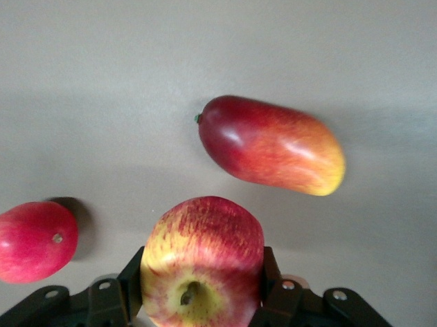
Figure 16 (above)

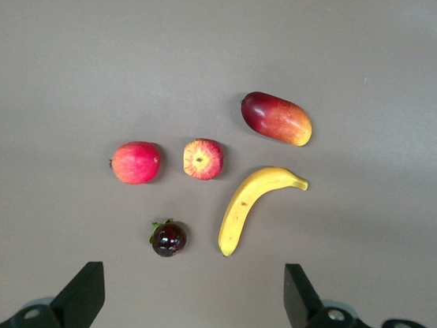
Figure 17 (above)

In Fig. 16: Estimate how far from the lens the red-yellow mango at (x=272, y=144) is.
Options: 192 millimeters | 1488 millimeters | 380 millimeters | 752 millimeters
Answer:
192 millimeters
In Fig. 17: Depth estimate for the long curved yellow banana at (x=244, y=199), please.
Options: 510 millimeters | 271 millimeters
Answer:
510 millimeters
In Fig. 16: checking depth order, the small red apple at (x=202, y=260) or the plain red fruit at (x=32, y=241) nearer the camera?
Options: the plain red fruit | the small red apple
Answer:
the small red apple
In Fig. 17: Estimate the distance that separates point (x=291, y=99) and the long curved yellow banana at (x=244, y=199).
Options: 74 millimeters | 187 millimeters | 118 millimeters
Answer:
187 millimeters
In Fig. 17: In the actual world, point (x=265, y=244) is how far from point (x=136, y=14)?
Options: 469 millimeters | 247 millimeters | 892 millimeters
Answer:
469 millimeters
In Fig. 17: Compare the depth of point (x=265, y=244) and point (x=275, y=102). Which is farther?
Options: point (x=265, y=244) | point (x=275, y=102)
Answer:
point (x=265, y=244)
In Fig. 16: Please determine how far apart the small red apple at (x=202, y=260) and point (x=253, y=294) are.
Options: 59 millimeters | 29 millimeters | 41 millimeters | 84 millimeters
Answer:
29 millimeters
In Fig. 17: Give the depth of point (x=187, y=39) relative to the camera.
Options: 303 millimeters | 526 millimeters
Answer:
526 millimeters
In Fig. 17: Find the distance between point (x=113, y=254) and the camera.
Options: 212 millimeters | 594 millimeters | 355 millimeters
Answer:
594 millimeters
